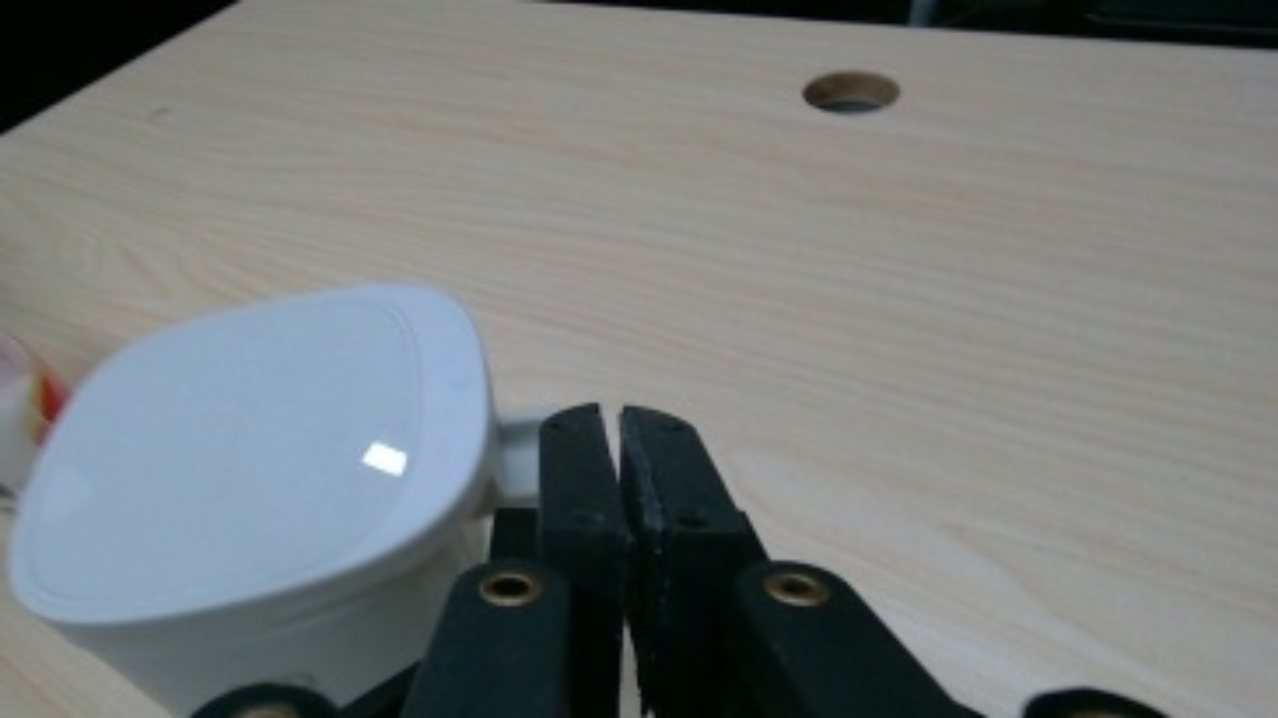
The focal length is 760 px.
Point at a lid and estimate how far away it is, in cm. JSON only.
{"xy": [260, 467], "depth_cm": 13.5}
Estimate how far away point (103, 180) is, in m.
0.476
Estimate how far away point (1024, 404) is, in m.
0.255
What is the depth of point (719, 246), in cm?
33.5
